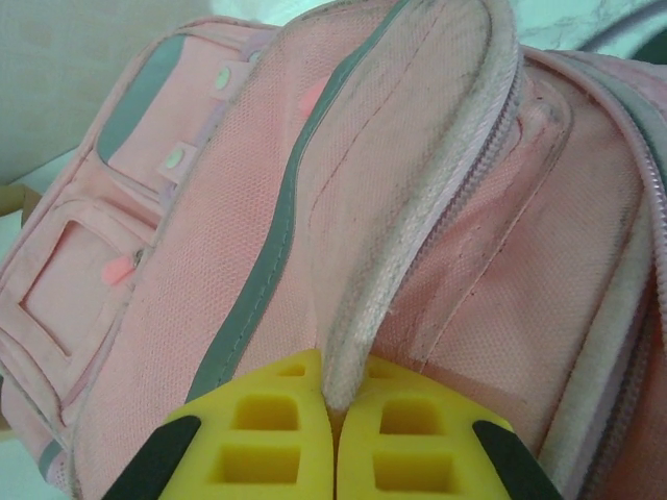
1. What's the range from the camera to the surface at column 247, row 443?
58 mm
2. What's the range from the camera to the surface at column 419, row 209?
74 mm
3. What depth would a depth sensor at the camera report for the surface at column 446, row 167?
75 mm
